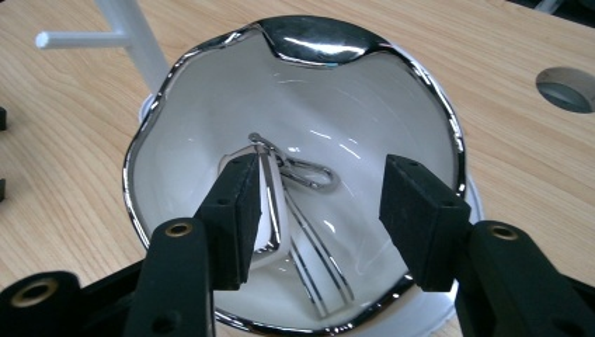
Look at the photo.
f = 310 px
**Question:** Camera distance of the spot at pixel <504, 242>?
**Answer:** 0.064 meters.

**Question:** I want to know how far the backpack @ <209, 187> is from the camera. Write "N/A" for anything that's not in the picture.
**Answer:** N/A

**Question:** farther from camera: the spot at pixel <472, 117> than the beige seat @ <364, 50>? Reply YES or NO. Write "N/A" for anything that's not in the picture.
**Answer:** N/A

**Question:** please estimate depth for the spot at pixel <358, 24>
**Answer:** 0.295 meters.

**Question:** At which pixel can you see a silver-rimmed white bowl, and how far away, in m? Write "N/A" for anything that's not in the picture.
**Answer:** <211, 106>, 0.153 meters

